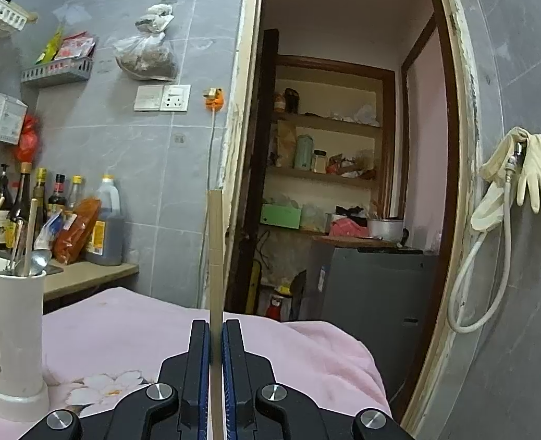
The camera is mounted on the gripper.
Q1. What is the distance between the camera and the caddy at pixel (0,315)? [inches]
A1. 6.6 in.

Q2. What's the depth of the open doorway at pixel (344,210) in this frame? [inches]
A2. 82.6 in.

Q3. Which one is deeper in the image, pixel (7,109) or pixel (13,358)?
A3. Pixel (7,109).

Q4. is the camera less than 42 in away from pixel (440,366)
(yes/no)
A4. Yes.

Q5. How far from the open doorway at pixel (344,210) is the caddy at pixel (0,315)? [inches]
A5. 80.9 in.

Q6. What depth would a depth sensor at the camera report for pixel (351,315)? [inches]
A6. 46.8 in.

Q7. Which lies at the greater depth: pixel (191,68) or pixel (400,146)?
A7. Pixel (400,146).

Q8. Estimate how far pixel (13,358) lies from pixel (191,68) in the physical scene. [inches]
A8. 35.5 in.

